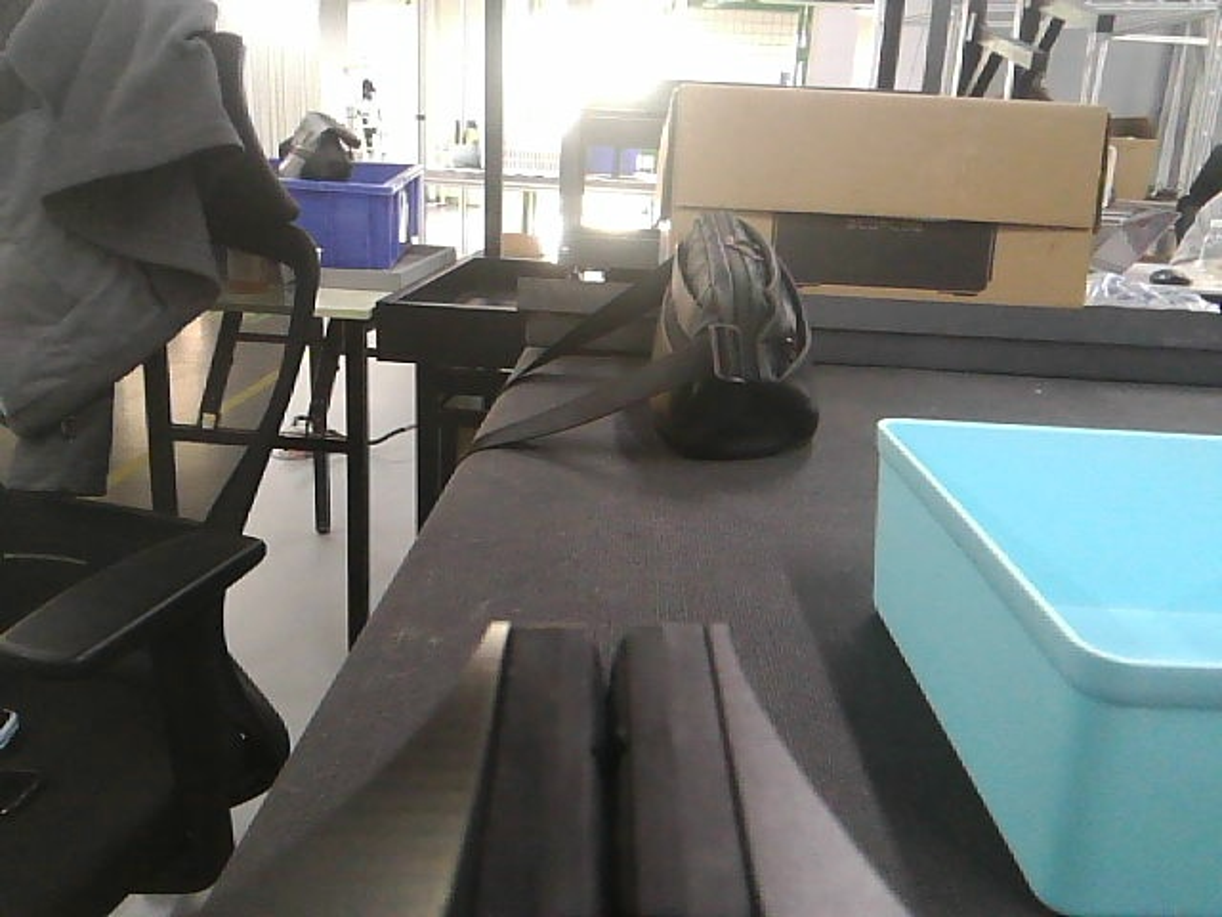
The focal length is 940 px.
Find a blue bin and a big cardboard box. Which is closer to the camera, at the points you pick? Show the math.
Blue bin: at (363, 220), depth ≈ 165.1 cm
Big cardboard box: at (892, 195), depth ≈ 97.6 cm
Compare the depths: 97.6 < 165.1
Closer to the camera: big cardboard box
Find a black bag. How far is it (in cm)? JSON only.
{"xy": [722, 381], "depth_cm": 70.0}
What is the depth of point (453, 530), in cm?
58.1
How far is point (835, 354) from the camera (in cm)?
98.7
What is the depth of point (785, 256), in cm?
100.1
